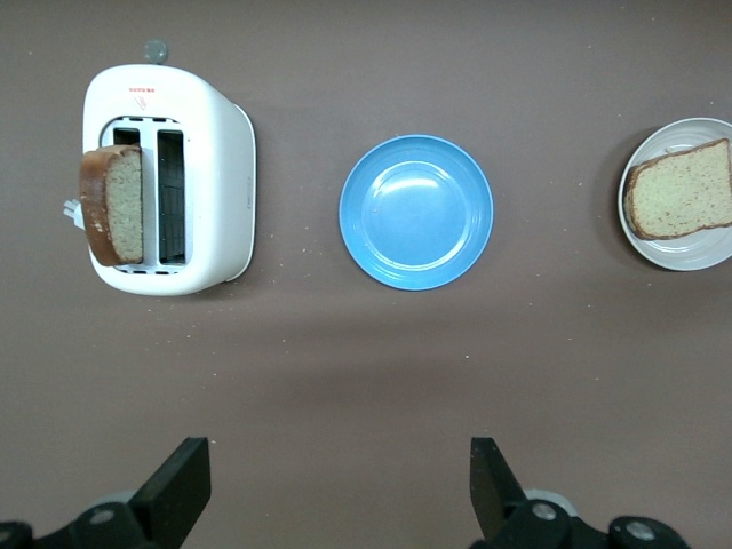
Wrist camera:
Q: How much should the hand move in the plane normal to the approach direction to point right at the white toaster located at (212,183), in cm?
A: Move the gripper 14.4 centimeters to the left and 13.2 centimeters up.
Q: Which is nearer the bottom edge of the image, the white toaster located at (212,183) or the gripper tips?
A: The gripper tips are nearer the bottom of the image than the white toaster located at (212,183).
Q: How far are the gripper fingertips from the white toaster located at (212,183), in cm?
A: Distance from the fingertips to the white toaster located at (212,183): 34.1 centimeters.
